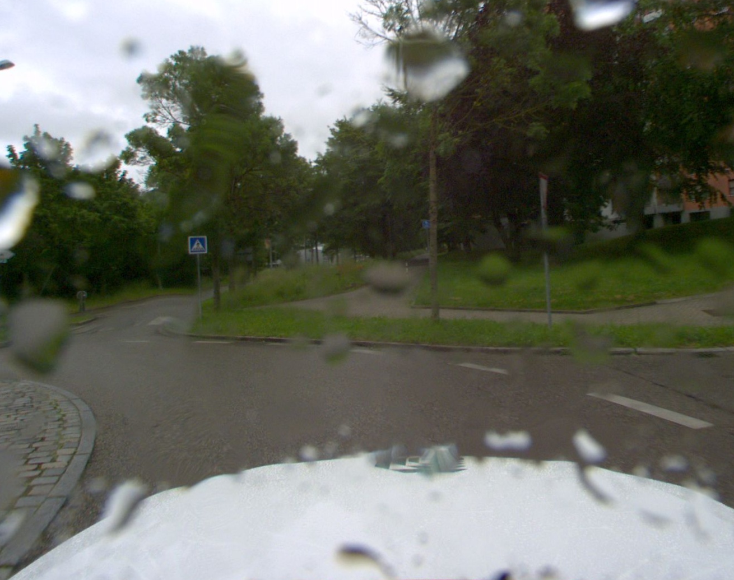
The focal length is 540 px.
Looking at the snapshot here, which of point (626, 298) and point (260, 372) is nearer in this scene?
point (260, 372)

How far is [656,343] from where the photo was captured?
8831mm

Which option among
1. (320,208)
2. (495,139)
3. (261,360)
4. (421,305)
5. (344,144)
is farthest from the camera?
(344,144)

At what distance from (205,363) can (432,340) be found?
4.26 meters

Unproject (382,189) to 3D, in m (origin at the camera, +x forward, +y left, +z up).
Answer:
(48.82, -1.55, 9.03)

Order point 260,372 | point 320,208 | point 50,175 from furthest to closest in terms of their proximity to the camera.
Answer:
point 320,208, point 50,175, point 260,372

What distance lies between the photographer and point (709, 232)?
88.8 feet

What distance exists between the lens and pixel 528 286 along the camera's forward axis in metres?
15.6

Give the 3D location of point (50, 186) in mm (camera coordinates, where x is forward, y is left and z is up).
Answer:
(34480, 19114, 6279)

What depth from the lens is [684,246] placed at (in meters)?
26.4

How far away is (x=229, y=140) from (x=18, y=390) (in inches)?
435

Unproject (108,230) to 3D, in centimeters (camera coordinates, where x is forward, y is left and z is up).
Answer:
(4051, 1837, 438)

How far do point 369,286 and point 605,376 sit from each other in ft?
69.0

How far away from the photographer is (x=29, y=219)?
32852mm

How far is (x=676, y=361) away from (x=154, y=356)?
10313 millimetres

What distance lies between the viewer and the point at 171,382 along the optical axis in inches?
341

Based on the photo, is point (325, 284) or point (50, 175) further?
point (50, 175)

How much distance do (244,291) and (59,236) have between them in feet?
43.1

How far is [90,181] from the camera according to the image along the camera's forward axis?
40.3 m

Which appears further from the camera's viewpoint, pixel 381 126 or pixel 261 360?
pixel 381 126

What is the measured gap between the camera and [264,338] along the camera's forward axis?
14145mm

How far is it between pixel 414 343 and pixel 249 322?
727 cm

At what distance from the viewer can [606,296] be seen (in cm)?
1355
